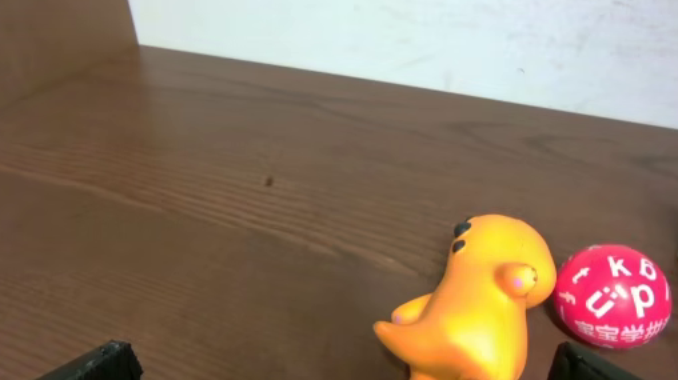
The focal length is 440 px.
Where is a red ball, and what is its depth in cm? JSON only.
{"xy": [613, 290], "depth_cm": 24.5}
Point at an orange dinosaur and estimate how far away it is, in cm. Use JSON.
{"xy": [455, 334], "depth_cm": 21.0}
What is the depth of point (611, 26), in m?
0.484
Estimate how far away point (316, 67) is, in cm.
62.8
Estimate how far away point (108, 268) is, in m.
0.316
